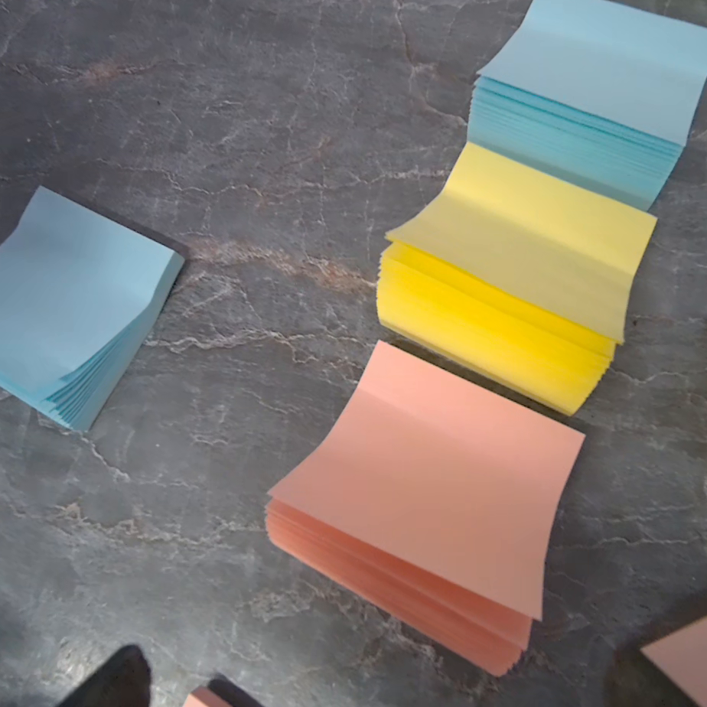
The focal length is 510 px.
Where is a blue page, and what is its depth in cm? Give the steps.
Location: (614, 60)
Edges: (520, 26), (703, 90)
Apparent span = sqrt((703 - 520)^2 + (90 - 26)^2) = 194 px
Physical span: about 7.5 cm
Distance = focal length * physical span / apparent span = 510 * 7.5 / 194 = 19.7 cm
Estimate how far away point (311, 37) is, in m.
0.244
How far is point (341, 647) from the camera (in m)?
0.169
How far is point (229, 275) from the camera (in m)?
0.213
